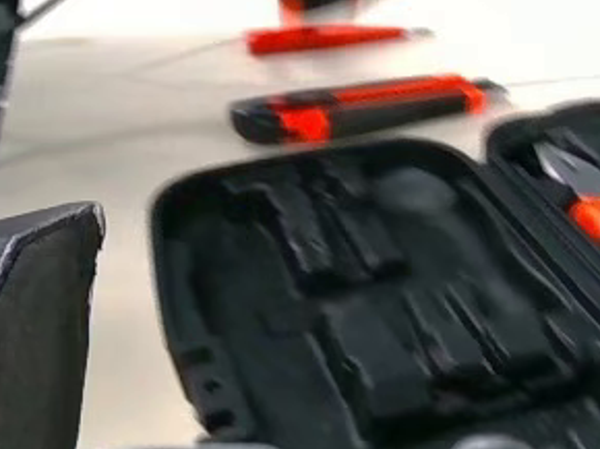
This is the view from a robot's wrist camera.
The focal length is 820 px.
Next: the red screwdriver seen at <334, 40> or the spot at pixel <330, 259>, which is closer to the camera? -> the spot at pixel <330, 259>
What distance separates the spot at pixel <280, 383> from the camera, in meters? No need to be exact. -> 0.28 meters
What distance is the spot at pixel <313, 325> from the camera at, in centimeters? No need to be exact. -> 30 centimeters
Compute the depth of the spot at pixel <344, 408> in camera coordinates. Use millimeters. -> 268 millimeters
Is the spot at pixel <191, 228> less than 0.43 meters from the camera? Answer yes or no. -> yes
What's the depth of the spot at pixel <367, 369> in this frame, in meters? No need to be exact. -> 0.26 meters
